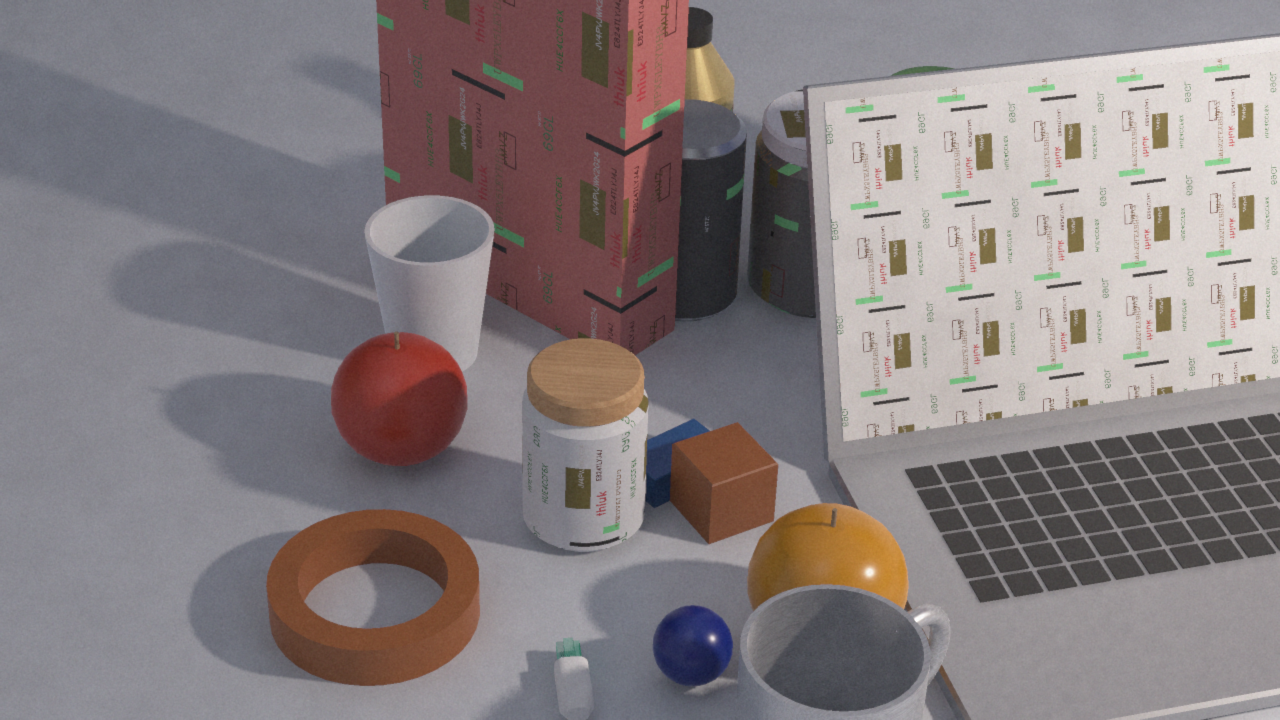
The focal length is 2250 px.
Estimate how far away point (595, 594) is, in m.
1.170
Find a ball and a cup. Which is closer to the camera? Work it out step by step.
Ball: pixel (692, 645), depth ≈ 109.2 cm
Cup: pixel (432, 287), depth ≈ 127.0 cm
Compare the depths: 109.2 < 127.0
Closer: ball
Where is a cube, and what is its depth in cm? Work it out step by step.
Location: (723, 482)
Edge pixels: (707, 432), (741, 532)
Apparent size = √((741 − 707)² + (532 − 432)²) = 106 px
True size ≈ 5.7 cm
Distance from the camera = focal length × true size ÷ apparent size = 2250 × 5.7 ÷ 106 = 121.0 cm
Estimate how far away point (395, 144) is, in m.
1.385
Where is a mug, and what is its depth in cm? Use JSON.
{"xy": [838, 656], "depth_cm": 107.9}
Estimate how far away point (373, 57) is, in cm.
163.2
